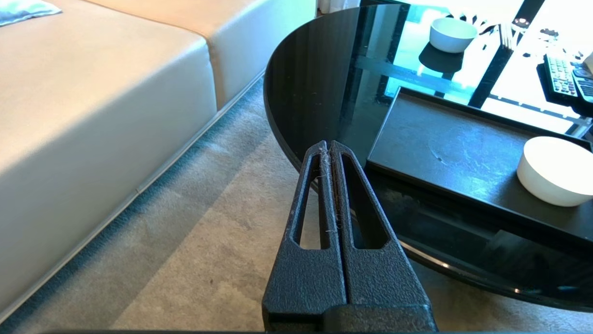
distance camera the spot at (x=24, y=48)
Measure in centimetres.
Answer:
73.6
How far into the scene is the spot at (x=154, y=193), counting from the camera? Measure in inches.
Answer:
39.8
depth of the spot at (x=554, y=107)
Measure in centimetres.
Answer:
66.2
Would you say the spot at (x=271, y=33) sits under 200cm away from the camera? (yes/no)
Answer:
yes
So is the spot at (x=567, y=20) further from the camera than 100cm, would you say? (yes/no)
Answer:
yes
